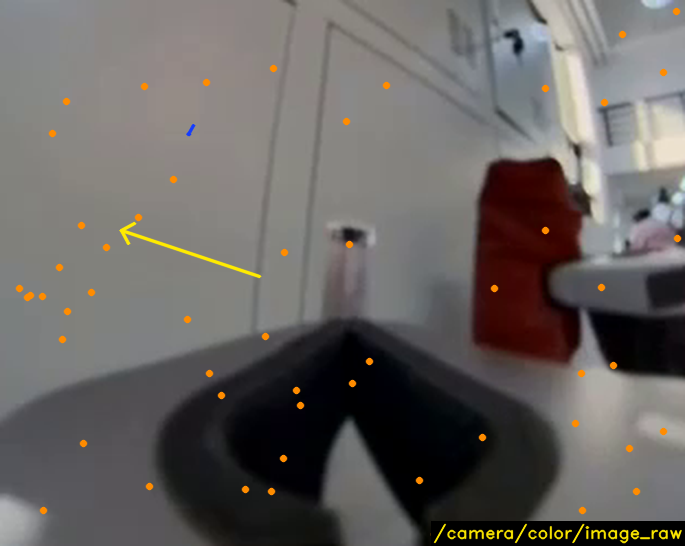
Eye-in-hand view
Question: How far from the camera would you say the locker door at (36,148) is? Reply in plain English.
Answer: Depth: 105 millimetres.

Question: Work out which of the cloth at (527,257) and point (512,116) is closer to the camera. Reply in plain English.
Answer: The nearer one is the cloth at (527,257).

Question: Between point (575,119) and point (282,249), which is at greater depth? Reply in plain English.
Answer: Point (575,119) lies farther out.

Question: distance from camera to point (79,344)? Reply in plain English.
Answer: Somewhere near 133 millimetres.

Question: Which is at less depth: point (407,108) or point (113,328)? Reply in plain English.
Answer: Point (113,328), I think.

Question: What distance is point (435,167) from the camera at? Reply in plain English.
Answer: Estimated at 296 millimetres.

